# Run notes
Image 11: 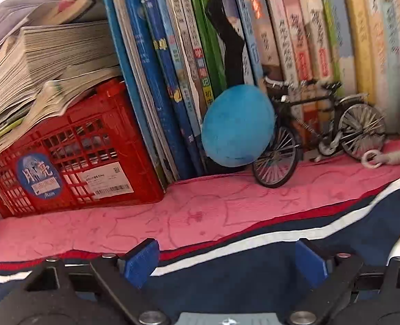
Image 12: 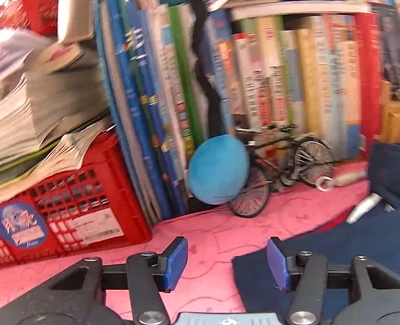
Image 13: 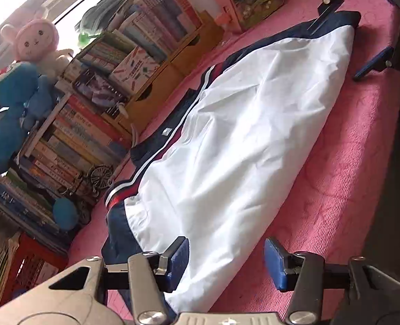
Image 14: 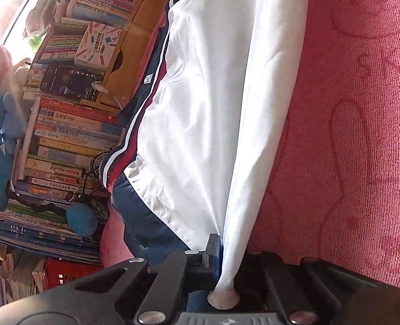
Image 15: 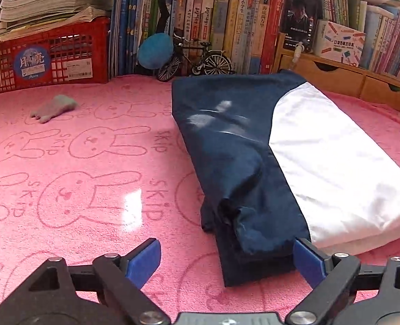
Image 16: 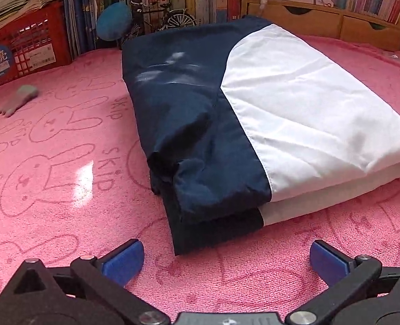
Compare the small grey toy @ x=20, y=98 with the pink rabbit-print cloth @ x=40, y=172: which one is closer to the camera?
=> pink rabbit-print cloth
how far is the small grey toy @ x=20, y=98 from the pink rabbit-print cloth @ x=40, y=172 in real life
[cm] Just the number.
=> 21.4
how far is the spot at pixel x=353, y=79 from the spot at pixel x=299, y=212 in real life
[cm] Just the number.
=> 16.2
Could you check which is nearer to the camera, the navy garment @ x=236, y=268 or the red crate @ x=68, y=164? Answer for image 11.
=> navy garment
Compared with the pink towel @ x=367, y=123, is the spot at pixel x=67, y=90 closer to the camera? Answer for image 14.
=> no
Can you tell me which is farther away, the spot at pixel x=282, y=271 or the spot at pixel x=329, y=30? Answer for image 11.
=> spot at pixel x=329, y=30
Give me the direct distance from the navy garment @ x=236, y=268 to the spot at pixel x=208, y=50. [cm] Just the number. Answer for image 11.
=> 18.9
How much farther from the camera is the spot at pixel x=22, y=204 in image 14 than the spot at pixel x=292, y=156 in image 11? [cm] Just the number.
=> 24.1
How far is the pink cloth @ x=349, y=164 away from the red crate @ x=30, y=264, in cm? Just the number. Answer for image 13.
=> 66.7
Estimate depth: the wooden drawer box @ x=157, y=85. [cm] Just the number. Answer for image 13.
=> 68.3
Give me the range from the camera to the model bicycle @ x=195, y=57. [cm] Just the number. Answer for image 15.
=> 51.7
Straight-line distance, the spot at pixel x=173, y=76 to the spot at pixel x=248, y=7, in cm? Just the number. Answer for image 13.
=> 29.2
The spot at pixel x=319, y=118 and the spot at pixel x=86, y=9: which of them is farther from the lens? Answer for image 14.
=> spot at pixel x=86, y=9
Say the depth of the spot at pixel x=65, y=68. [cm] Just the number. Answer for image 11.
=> 20.5
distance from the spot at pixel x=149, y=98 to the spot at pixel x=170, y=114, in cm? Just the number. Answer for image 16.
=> 3.4
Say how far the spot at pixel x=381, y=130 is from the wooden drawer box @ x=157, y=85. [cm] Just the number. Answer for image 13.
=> 60.3
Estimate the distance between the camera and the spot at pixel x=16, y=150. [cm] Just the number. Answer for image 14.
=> 48.9
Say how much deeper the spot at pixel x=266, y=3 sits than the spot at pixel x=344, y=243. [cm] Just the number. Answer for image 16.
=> 29.0
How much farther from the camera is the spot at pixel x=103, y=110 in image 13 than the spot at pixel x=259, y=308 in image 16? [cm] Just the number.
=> 52.4
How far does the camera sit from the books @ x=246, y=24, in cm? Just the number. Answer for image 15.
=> 49.6
